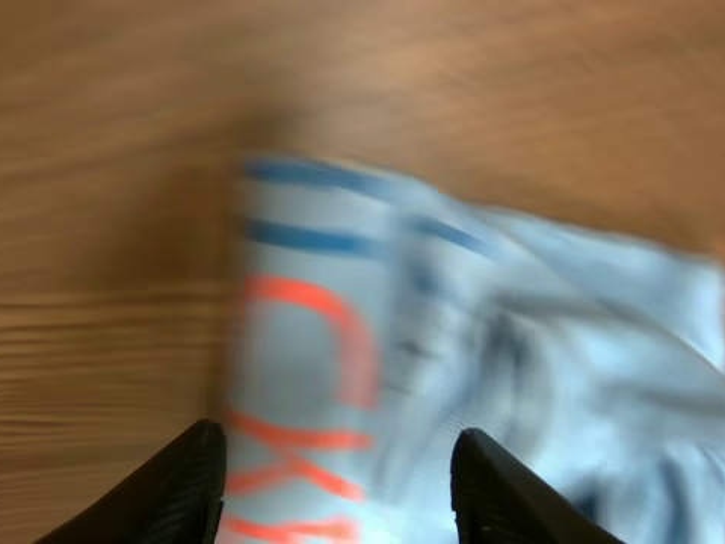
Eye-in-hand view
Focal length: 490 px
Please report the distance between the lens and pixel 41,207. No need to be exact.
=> 19 cm or so.
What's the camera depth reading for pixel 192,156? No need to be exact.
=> Maybe 19 cm.
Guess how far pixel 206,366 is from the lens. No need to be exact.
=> Pixel 206,366 sits about 21 cm away.
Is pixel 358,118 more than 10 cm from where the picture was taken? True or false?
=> true
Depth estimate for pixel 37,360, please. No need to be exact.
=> Approximately 20 cm.
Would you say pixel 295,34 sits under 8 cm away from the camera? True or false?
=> false
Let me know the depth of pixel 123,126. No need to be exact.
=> Pixel 123,126 sits about 19 cm away.
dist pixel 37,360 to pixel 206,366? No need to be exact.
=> About 7 cm, straight-line.
